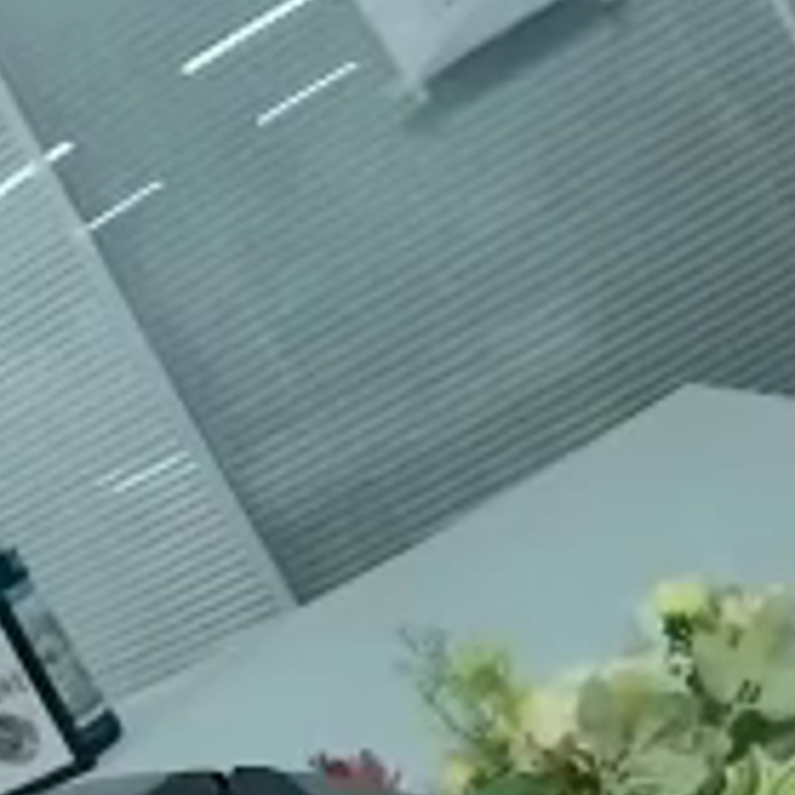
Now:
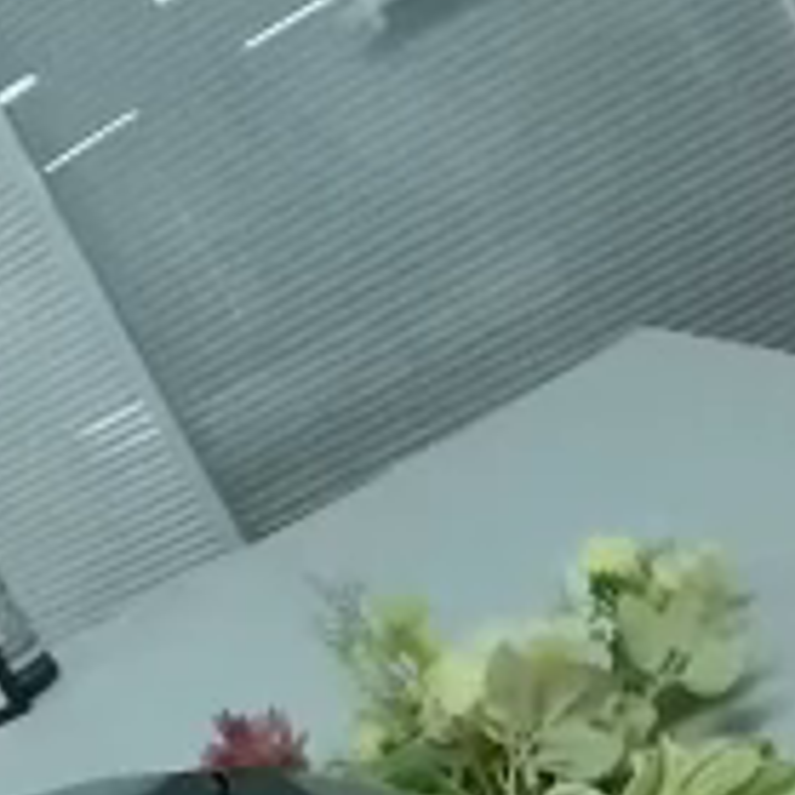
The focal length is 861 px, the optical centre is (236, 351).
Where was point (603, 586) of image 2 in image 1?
[676, 625]
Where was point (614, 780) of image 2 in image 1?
[709, 793]
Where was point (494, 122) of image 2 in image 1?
[535, 189]
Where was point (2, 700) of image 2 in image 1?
[68, 757]
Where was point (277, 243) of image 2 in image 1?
[326, 308]
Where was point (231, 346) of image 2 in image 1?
[278, 402]
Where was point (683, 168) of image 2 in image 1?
[718, 228]
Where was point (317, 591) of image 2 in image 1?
[401, 639]
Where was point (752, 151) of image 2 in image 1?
[784, 210]
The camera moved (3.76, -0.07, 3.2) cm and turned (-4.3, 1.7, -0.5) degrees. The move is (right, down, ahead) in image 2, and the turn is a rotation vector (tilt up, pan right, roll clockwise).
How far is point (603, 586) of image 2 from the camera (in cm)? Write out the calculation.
In image 1: (676, 625)
Lens distortion: too large to triangulate
Depth by eye: about 40.2 cm
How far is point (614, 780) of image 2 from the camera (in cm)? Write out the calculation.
In image 1: (709, 793)
Lens distortion: too large to triangulate
Depth by eye: about 31.4 cm
